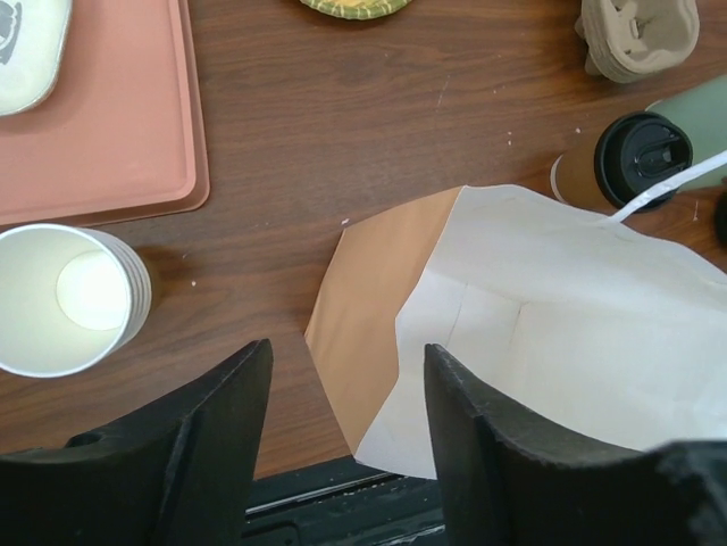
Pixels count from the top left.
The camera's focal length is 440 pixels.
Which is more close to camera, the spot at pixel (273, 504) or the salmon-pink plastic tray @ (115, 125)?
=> the salmon-pink plastic tray @ (115, 125)
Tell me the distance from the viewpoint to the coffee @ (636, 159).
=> 37.6 centimeters
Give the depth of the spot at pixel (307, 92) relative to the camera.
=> 41.7 centimeters
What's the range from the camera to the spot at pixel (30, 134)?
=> 35.3 centimeters
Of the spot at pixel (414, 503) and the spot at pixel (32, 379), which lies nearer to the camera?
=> the spot at pixel (32, 379)
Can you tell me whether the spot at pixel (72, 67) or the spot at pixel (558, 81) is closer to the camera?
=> the spot at pixel (72, 67)
